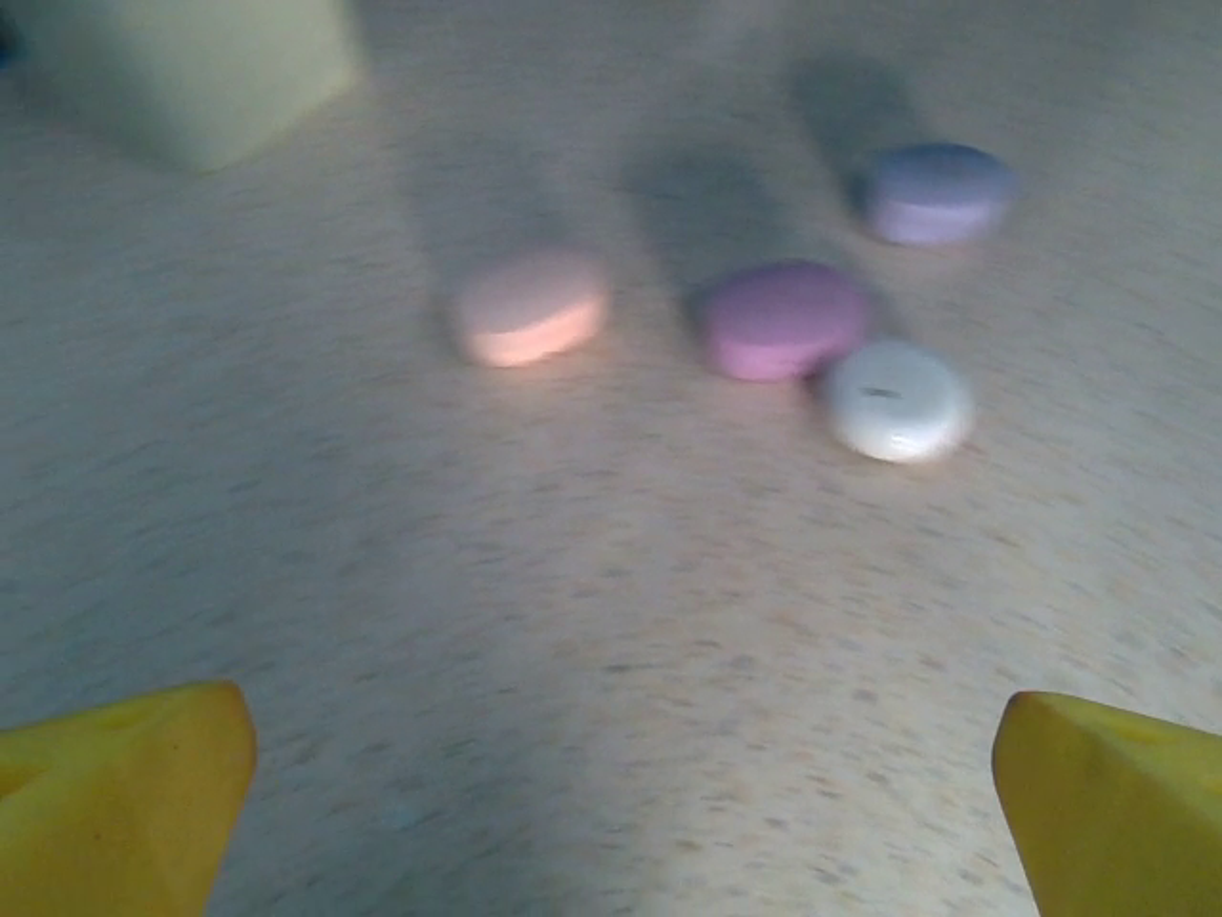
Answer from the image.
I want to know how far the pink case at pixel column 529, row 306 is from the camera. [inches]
10.6 in
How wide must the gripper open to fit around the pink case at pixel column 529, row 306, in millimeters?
38 mm
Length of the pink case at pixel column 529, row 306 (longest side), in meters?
0.059 m
